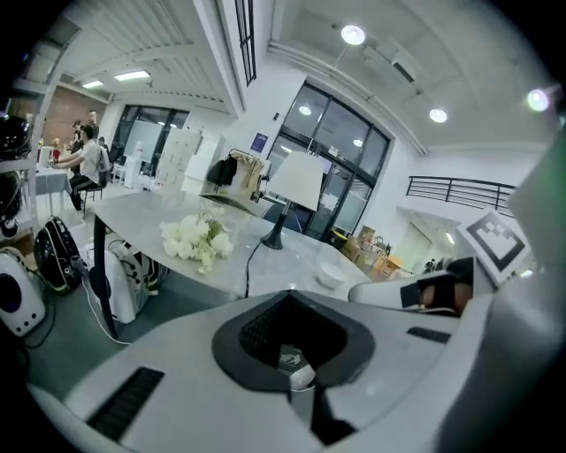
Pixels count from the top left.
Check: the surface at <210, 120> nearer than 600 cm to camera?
yes
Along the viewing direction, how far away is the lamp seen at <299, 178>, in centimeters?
I'd estimate 43 cm.
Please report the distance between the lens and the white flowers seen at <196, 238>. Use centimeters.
Looks like 26 cm.
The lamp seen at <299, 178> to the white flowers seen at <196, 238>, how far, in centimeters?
I get 35 cm.
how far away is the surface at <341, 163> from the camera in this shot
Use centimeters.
Looks like 358 cm.
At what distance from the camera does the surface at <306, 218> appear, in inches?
Approximately 155 in.
